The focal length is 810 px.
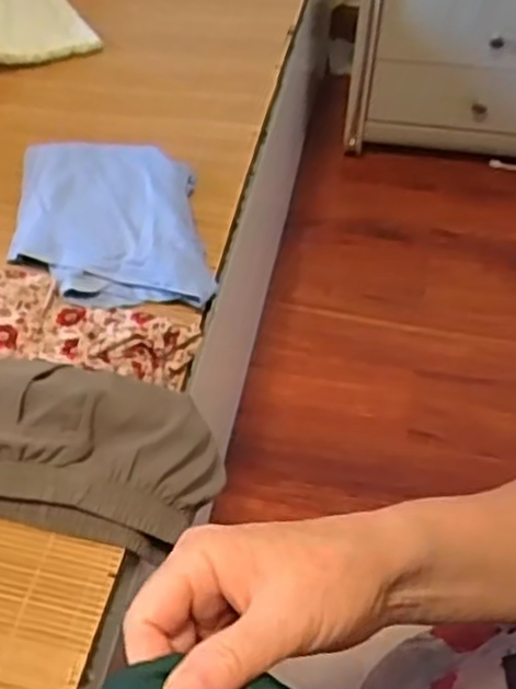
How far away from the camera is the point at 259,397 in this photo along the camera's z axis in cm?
138.2

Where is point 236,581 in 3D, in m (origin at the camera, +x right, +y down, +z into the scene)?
(-0.009, 0.096, 0.327)

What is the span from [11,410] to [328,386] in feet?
2.433

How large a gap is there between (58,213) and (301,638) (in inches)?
29.37

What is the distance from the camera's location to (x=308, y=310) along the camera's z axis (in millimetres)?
1510

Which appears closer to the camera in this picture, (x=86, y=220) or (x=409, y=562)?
(x=409, y=562)

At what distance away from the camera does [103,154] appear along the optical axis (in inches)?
41.87

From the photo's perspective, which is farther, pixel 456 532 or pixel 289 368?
pixel 289 368

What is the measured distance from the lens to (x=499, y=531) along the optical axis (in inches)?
15.18

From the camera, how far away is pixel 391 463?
1310 mm

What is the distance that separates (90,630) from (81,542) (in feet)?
0.275

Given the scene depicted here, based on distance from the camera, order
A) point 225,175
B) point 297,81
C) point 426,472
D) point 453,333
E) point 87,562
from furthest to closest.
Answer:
1. point 297,81
2. point 453,333
3. point 426,472
4. point 225,175
5. point 87,562

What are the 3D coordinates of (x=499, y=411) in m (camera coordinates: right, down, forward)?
(0.400, 0.113, 1.389)

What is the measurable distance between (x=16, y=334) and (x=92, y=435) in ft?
0.518

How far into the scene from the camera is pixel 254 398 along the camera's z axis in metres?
1.380

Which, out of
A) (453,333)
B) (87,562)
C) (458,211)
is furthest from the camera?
(458,211)

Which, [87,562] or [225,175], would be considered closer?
[87,562]

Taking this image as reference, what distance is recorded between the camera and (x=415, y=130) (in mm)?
1704

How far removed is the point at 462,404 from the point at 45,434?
2.756 feet

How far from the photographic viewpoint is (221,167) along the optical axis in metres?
1.104

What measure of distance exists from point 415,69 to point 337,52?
499mm

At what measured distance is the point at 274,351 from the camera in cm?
144.5

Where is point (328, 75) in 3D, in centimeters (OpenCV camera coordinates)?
(16.8, -65.6, 202.4)
